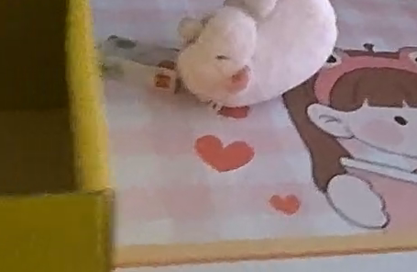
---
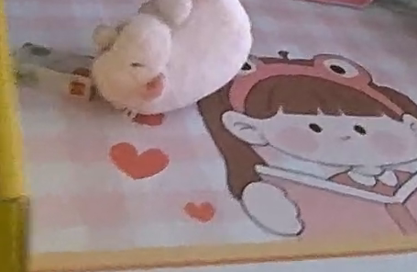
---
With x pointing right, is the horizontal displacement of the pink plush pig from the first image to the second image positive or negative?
negative
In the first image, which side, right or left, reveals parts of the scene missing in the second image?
left
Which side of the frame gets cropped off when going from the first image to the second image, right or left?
left
